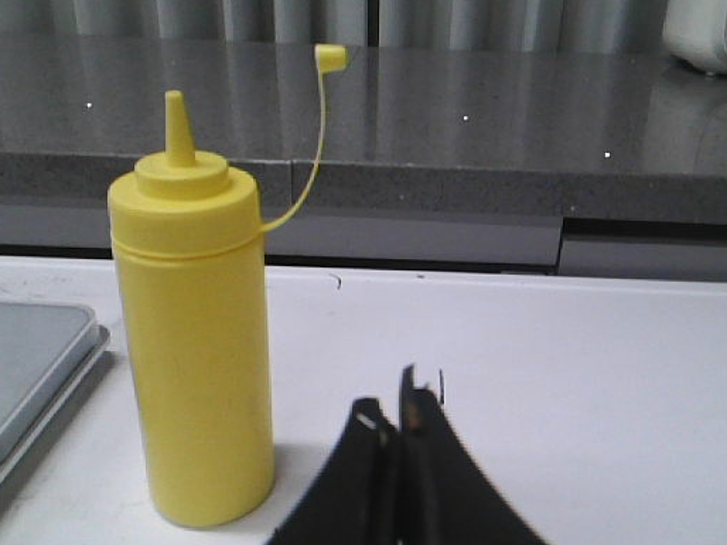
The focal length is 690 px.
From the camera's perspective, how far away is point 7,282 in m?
0.58

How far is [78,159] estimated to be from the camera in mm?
572

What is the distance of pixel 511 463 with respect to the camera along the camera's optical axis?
389mm

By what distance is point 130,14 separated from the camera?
1.18m

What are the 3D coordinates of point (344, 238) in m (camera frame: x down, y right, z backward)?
(-0.029, -0.016, -0.602)

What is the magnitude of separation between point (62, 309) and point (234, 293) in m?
0.21

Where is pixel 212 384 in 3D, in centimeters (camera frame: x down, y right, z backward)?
(4.9, -6.6, -31.1)

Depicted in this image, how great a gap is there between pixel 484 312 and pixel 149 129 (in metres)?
0.35

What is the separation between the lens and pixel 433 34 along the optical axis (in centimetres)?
114.3

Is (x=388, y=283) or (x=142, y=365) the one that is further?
(x=388, y=283)

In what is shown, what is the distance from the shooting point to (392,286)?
578 millimetres

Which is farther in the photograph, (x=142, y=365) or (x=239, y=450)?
(x=239, y=450)

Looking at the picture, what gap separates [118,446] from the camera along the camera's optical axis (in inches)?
15.71

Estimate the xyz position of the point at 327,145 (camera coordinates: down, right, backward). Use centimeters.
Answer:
(-11.1, -3.2, -60.8)

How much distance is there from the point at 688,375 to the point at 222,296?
1.083 feet

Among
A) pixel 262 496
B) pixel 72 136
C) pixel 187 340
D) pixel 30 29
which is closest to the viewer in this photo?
pixel 187 340

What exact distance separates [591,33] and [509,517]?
1.19m

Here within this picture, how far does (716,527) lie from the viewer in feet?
1.14

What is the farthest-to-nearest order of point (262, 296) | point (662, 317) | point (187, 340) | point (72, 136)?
point (72, 136) → point (662, 317) → point (262, 296) → point (187, 340)

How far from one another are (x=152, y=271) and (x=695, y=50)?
2.809 ft

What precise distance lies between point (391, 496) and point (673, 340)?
475 mm

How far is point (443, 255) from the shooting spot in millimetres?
605

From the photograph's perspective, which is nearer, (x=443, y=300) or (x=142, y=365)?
(x=142, y=365)
